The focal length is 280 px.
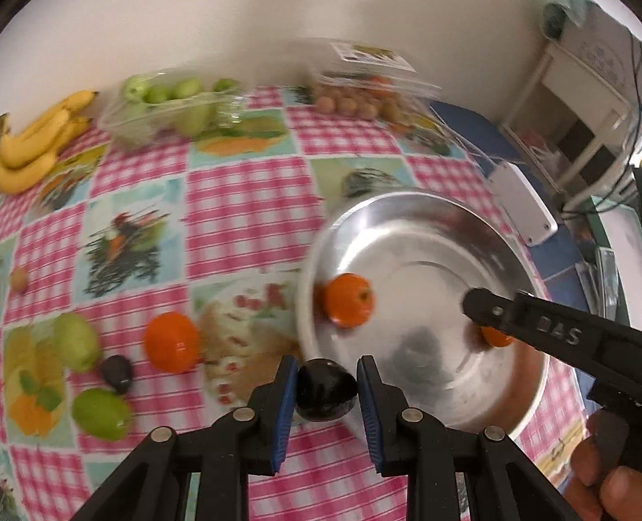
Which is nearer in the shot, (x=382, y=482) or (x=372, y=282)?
(x=382, y=482)

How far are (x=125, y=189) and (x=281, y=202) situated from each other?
17.1 centimetres

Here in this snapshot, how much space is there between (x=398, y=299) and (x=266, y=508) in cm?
19.1

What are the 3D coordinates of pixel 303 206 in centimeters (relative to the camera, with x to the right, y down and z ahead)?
(-1.6, -5.0, 25.0)

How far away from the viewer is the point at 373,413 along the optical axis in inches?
2.98

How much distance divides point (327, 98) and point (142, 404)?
0.393m

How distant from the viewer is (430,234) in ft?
0.836

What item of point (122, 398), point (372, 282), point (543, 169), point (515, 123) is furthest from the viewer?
point (515, 123)

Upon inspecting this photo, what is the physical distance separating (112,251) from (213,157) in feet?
0.461

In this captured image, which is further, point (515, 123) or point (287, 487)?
point (515, 123)

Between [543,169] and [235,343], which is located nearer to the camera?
[235,343]

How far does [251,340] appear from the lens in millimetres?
185

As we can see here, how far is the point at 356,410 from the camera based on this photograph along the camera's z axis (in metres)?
0.142

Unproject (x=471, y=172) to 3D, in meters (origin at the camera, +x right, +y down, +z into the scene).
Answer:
(0.208, -0.129, 0.334)

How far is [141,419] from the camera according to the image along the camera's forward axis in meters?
0.140

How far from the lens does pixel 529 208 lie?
0.278m

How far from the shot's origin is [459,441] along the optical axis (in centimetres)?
6.0

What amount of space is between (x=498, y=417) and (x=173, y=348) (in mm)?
250

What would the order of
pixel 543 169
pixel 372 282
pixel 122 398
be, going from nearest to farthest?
1. pixel 122 398
2. pixel 372 282
3. pixel 543 169

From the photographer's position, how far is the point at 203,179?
24.9 cm

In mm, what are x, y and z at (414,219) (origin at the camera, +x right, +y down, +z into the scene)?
(88, -41, 251)

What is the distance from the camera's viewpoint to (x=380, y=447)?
62mm

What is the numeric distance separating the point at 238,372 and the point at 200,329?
4.3 centimetres
